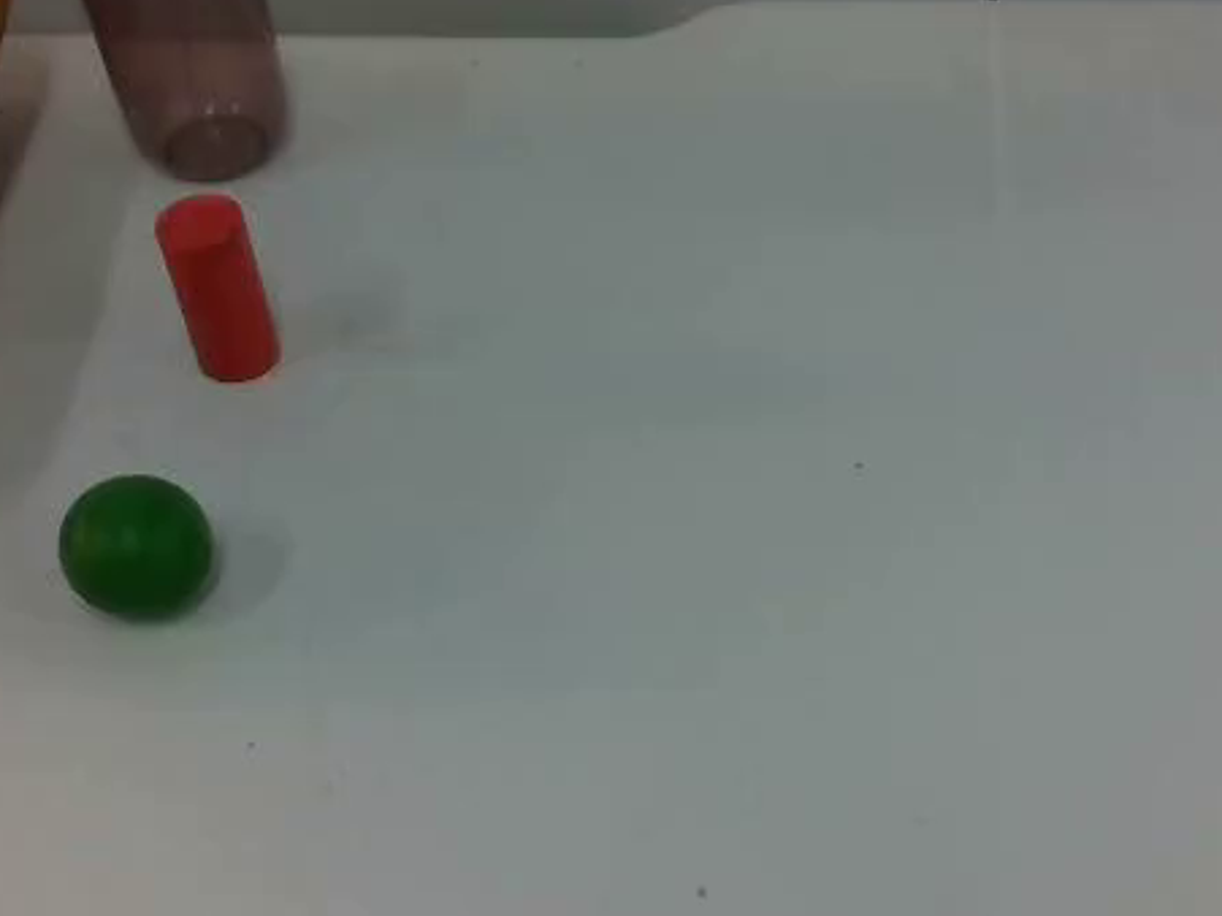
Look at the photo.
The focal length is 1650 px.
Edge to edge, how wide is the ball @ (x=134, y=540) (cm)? About 4.3 centimetres
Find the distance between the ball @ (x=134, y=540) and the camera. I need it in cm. About 49.1 centimetres
